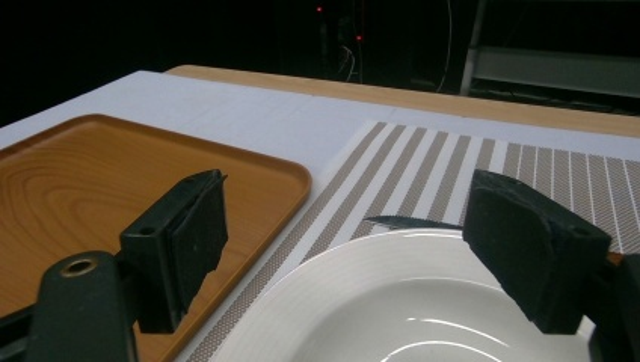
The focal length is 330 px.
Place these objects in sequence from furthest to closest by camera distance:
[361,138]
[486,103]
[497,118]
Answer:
1. [486,103]
2. [497,118]
3. [361,138]

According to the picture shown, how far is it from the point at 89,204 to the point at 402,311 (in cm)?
28.7

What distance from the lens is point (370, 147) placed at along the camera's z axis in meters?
0.34

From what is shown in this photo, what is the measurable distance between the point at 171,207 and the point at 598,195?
308 millimetres

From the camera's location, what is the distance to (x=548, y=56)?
52.53 inches

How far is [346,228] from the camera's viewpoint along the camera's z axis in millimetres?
251

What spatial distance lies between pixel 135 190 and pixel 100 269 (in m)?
0.28

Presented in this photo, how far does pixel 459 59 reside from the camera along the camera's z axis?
1.55m

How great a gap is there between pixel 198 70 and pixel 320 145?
1.321ft

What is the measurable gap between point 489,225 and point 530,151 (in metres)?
0.27

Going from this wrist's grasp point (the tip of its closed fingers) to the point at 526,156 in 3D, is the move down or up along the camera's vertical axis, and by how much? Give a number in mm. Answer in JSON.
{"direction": "up", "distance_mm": 29}

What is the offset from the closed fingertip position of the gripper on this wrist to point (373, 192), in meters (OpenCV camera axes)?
(0.037, 0.003, 0.169)

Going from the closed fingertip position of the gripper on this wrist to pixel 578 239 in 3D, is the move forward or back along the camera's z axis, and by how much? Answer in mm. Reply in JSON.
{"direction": "back", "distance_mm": 49}

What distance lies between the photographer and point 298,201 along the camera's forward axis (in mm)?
266

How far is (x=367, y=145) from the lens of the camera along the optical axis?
0.34 m

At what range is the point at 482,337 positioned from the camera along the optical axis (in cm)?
16.5

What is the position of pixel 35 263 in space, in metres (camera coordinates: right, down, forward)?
(-0.215, 0.062, 0.246)

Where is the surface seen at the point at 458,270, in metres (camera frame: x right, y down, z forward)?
(0.076, 0.050, 0.180)

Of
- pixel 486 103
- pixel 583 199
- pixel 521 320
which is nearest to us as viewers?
pixel 521 320

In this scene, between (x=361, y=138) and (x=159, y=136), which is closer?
(x=361, y=138)

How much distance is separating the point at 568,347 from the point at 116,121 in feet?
1.61

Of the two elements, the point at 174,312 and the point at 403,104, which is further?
the point at 403,104

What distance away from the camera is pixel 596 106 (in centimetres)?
132.8

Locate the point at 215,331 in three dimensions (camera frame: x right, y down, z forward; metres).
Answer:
(-0.062, 0.090, 0.194)

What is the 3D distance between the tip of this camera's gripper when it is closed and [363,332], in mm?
95

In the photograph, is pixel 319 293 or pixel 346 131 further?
pixel 346 131

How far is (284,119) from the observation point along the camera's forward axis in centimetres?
40.7
